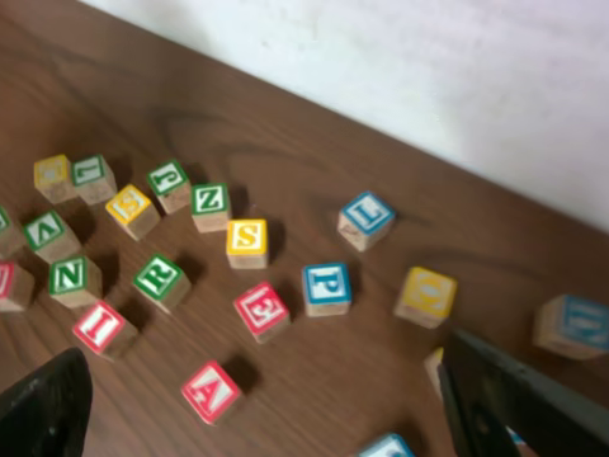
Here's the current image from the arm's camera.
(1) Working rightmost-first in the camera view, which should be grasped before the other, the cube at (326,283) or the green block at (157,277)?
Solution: the cube
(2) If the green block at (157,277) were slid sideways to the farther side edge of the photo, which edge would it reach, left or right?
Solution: right
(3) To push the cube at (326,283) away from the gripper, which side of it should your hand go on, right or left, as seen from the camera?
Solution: left
